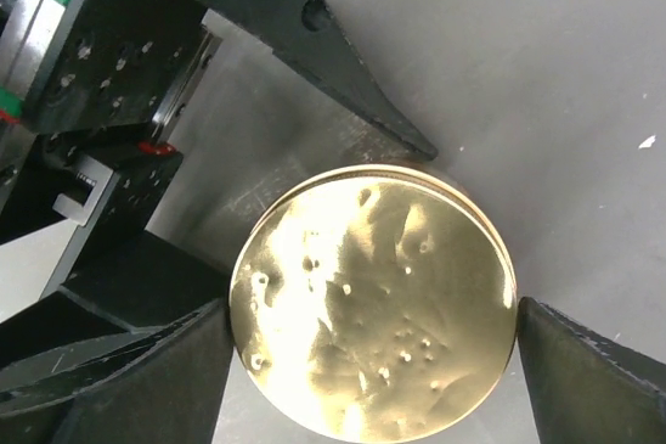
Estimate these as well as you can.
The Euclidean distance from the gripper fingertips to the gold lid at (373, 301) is 19 millimeters.
